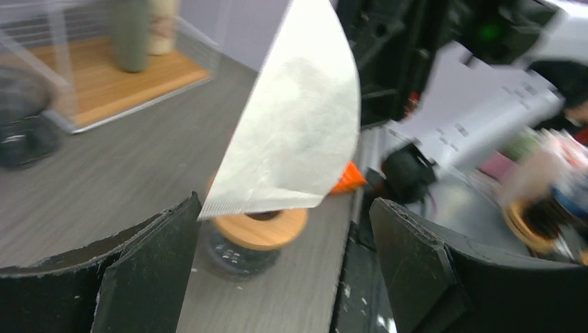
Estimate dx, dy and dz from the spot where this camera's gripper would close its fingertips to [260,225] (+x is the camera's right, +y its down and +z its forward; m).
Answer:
(-0.034, 0.045, 0.180)

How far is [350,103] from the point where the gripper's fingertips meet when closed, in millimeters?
73

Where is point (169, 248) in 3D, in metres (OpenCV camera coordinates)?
(-0.045, 0.029, 0.108)

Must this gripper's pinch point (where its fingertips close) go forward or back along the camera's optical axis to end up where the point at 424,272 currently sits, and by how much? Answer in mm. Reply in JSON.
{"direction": "back", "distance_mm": 57}

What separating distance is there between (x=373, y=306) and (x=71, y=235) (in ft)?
1.331

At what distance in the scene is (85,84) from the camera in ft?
1.609

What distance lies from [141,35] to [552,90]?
647 mm

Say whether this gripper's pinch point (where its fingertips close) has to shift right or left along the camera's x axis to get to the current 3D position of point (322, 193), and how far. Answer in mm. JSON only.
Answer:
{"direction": "right", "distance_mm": 24}

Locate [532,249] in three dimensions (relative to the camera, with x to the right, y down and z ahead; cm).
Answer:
(54.6, 18.8, 67.7)

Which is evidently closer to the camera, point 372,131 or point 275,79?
point 275,79

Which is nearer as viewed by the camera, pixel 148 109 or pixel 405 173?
pixel 405 173

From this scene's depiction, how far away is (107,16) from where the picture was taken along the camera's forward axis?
0.626 meters

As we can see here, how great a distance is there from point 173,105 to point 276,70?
48.1 centimetres

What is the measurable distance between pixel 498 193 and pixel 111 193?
0.864 meters

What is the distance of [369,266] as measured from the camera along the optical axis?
0.481 m

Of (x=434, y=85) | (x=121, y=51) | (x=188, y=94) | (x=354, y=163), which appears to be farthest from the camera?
(x=434, y=85)

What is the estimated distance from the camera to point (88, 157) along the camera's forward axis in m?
0.421

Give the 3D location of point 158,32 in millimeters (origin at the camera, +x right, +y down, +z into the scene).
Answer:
(-262, -260, 574)

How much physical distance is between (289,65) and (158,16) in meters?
0.535

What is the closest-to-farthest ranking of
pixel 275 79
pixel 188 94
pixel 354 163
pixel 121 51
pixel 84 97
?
pixel 275 79, pixel 84 97, pixel 121 51, pixel 188 94, pixel 354 163

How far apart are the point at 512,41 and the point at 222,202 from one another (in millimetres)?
272

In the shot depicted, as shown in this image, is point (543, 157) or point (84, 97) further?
point (543, 157)

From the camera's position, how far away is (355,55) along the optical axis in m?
0.174

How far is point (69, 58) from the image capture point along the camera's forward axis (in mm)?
515

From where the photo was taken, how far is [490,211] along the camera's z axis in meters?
0.733

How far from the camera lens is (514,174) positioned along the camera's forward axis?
2.434 feet

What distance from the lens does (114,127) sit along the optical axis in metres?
0.471
